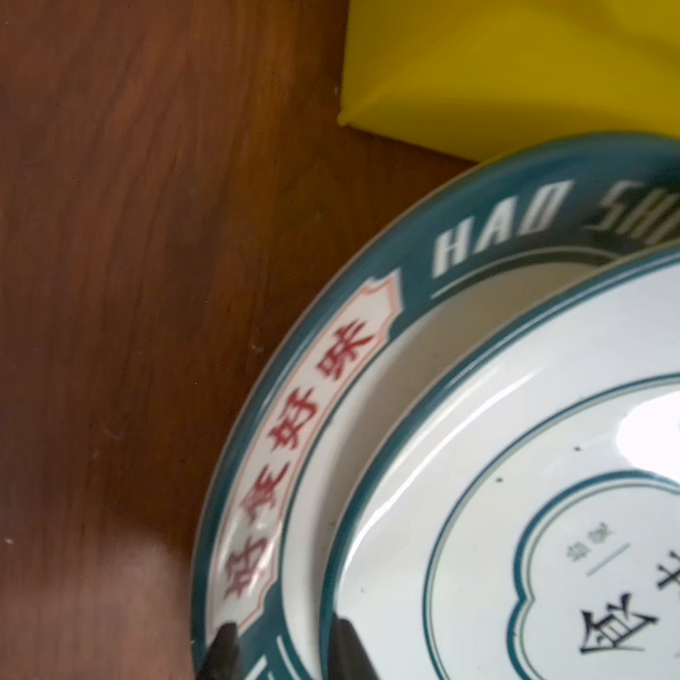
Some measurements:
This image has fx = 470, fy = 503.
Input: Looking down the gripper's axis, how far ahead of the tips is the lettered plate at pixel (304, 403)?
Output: 1.2 in ahead.
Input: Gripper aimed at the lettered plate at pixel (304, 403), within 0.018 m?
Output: No.
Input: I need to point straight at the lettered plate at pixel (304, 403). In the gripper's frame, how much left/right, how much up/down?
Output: Shift 0.2 in to the right and 1.4 in up.
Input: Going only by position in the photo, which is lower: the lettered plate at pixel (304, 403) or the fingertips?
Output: The fingertips are lower in the photo.
